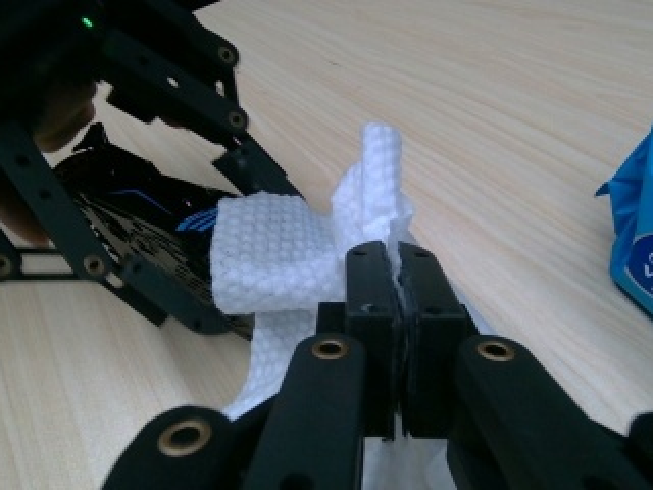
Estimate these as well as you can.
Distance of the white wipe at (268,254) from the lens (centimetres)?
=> 10.8 cm
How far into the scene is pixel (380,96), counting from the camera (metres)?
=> 0.295 m
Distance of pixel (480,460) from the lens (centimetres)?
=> 6.3 cm
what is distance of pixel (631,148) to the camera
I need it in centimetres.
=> 22.1 cm
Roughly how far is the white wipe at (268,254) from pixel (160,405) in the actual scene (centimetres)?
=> 10.0 cm
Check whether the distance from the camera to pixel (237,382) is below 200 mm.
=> yes
